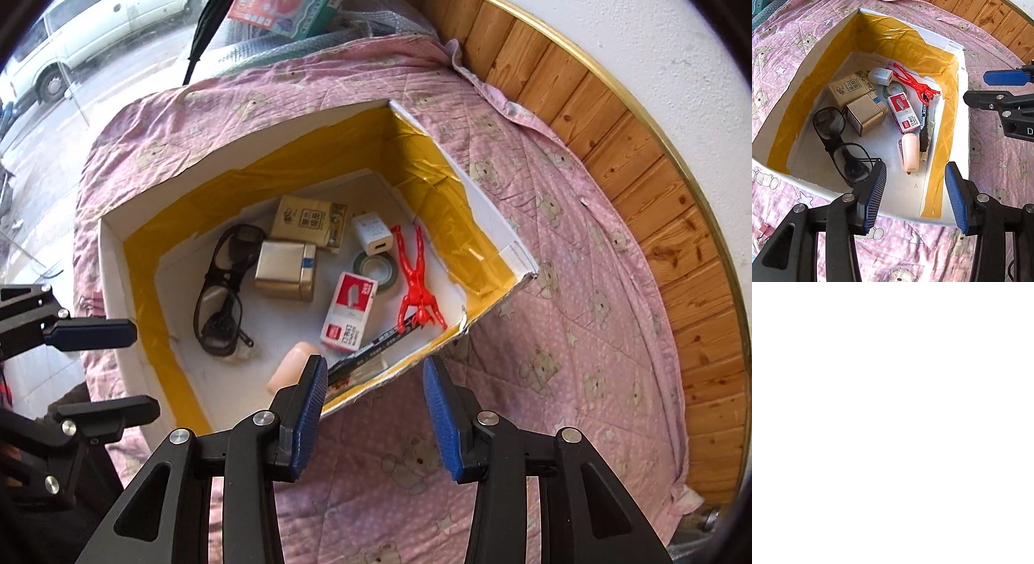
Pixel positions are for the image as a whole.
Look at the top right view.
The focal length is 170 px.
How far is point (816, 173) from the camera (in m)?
0.220
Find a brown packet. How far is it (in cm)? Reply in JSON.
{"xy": [849, 89], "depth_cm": 28.1}
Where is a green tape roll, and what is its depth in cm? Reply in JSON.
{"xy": [893, 91], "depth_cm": 33.6}
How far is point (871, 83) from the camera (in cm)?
30.3
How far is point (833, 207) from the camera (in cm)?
6.8
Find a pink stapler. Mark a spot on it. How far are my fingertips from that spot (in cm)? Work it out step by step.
Where the fingertips would meet: at (914, 166), depth ≈ 13.1 cm
Pink stapler: at (909, 153), depth ≈ 26.5 cm
Forward = object depth − fingertip depth = 26.5 − 13.1 = 13.4 cm
Right of the fingertips ≈ -0.8 cm
Down from the fingertips ≈ 1.4 cm
Distance = √(forward² + right² + down²) = √(13.4² + (-0.8)² + 1.4²) = 13.5 cm
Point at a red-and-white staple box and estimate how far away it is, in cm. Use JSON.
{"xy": [903, 109], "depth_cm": 30.6}
